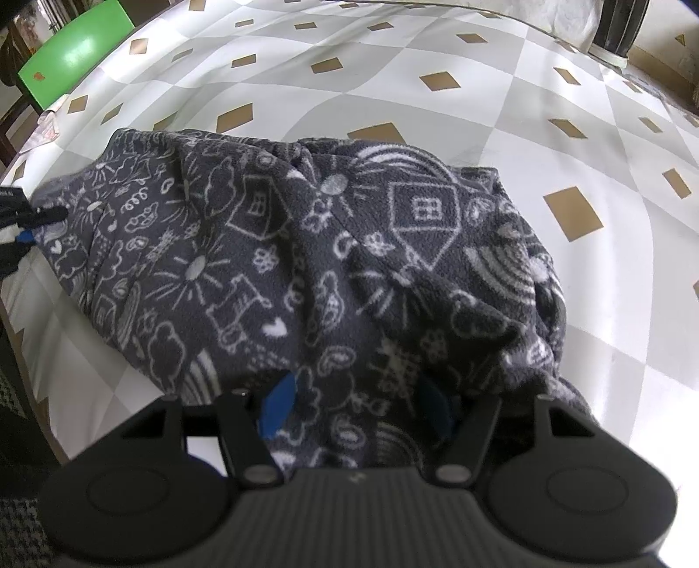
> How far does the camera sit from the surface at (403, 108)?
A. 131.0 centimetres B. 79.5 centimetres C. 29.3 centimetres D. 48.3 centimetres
C.
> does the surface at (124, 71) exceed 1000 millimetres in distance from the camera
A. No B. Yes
A.
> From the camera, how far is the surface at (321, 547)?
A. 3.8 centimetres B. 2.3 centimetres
A.
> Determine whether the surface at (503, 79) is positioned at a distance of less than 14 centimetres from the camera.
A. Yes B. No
B.
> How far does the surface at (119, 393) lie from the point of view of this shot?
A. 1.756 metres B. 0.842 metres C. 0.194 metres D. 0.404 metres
C.
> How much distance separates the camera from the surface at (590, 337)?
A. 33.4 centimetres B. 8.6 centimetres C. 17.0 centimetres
C.
